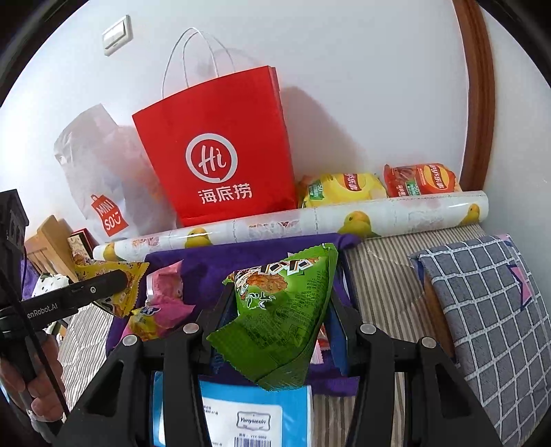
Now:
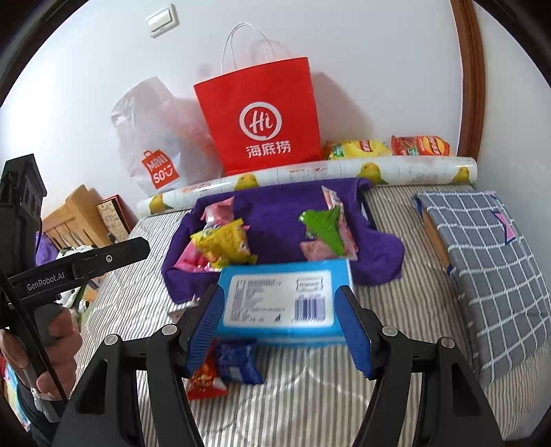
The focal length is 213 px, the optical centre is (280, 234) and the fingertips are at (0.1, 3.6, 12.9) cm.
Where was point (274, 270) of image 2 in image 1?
[211, 393]
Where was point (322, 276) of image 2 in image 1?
[270, 412]
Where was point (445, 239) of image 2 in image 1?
[453, 329]
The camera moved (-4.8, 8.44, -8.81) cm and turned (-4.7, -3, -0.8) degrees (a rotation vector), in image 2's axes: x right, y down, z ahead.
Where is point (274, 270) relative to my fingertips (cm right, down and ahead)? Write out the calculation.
In image 1: (211, 393)
Lens distortion: too large to triangulate
Depth by eye ≈ 24.2 cm
Right of the camera = (x - centre x) * depth / focal length = (274 - 280) * 24.2 / 213 = -0.7 cm
Down from the camera = (y - centre y) * depth / focal length = (270 - 234) * 24.2 / 213 = 4.1 cm
From the fingertips = (right, down, depth) - fingertips = (-0.7, 4.1, 24.2) - (0.1, 3.6, 12.9) = (-0.8, 0.5, 11.3) cm
If I closed now, would that point be between the fingertips? no
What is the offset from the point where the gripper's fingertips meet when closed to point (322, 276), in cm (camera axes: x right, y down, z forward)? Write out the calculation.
In image 1: (270, 412)
Lens distortion: too large to triangulate
Depth by eye ≈ 22.3 cm
Right of the camera ≈ 4.5 cm
Down from the camera ≈ 4.6 cm
From the fingertips = (right, down, depth) - fingertips = (4.5, 4.6, 22.3) - (0.1, 3.6, 12.9) = (4.4, 1.0, 9.4) cm
If I closed now, would that point be between the fingertips? no
